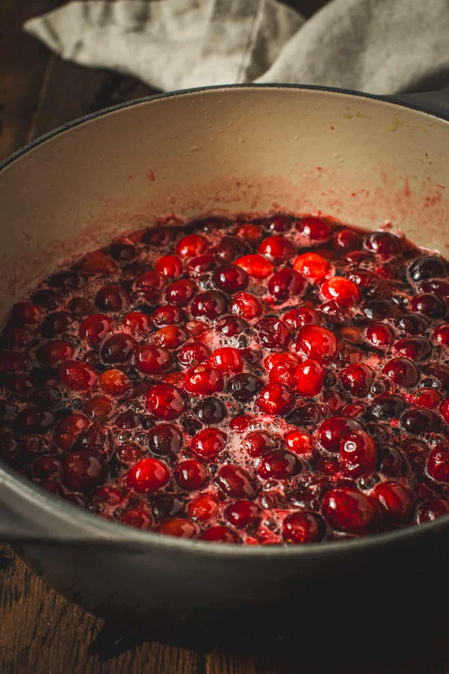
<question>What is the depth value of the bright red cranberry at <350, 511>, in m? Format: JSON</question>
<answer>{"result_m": 0.324}</answer>
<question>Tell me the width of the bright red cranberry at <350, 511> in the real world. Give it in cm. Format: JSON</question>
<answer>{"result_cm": 1.3}</answer>
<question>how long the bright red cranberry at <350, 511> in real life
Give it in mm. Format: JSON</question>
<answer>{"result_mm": 19}</answer>
